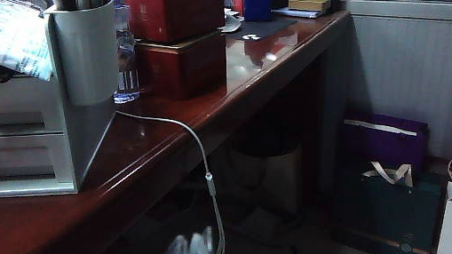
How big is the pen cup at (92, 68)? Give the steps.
Physical size ≈ 9.2 cm
Endpoints: (81, 11), (99, 102)
Size in the image = √((99 - 81)² + (102 - 11)²) = 93 px
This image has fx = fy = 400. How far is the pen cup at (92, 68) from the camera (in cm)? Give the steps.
Depth = focal length × physical size / size in the image = 400 × 9.2 / 93 = 39.6 cm
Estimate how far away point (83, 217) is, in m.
0.396
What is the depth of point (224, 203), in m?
1.470
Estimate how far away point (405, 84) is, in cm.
127.3
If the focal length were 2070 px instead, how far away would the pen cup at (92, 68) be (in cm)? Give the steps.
Depth = focal length × physical size / size in the image = 2070 × 9.2 / 93 = 204.8 cm
